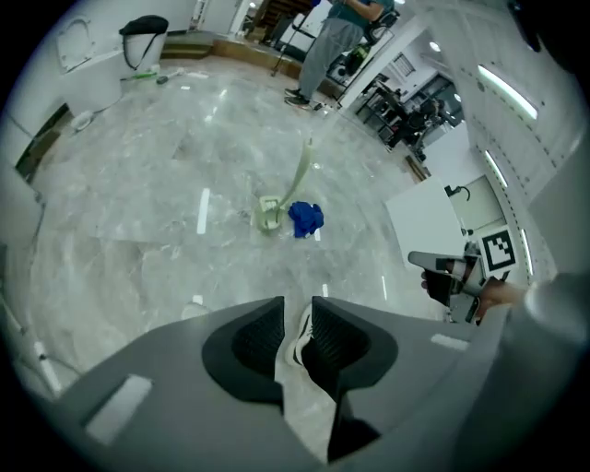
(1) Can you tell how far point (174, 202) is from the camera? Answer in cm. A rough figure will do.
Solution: Approximately 44cm.
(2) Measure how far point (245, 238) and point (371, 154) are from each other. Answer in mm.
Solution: Approximately 2026mm.
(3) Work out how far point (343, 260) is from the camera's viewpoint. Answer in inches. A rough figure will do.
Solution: Approximately 30in.
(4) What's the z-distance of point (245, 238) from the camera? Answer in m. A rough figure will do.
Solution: Approximately 0.54m.
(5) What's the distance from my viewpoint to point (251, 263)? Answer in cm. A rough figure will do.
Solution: Approximately 52cm.
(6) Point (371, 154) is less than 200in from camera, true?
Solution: Yes.
